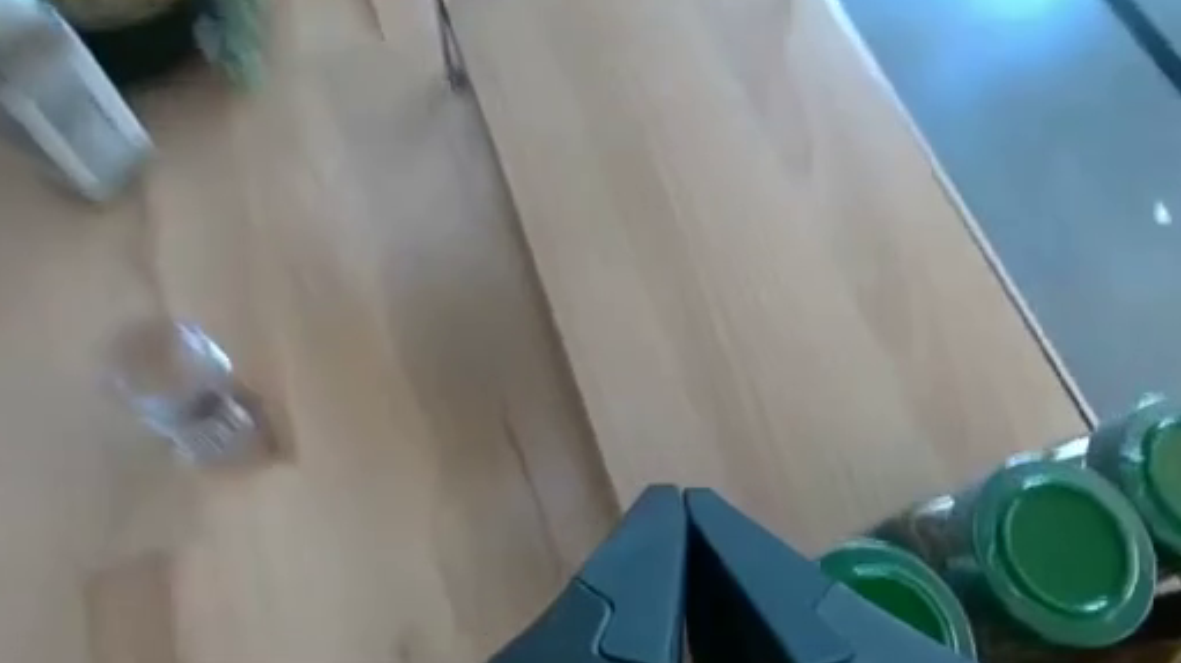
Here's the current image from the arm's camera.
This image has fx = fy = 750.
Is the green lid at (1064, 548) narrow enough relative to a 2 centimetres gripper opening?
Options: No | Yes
No
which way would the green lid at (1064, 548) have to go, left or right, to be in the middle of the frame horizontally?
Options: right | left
left
